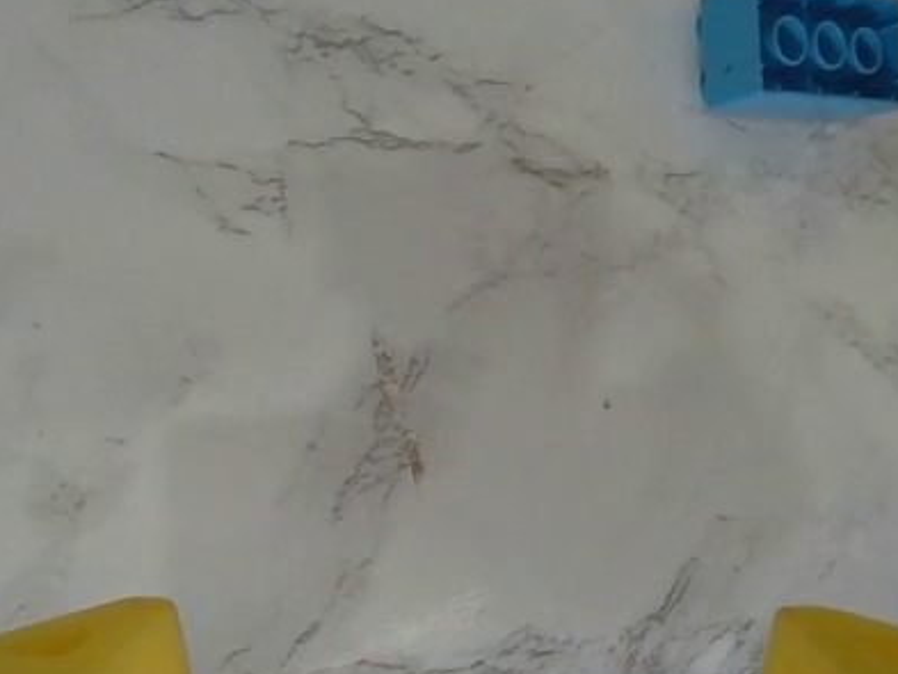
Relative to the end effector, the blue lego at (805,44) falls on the right.
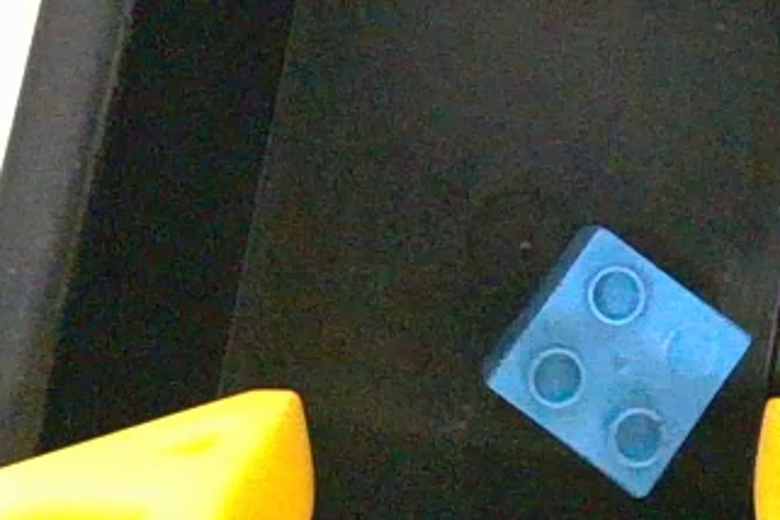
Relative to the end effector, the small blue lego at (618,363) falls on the right.
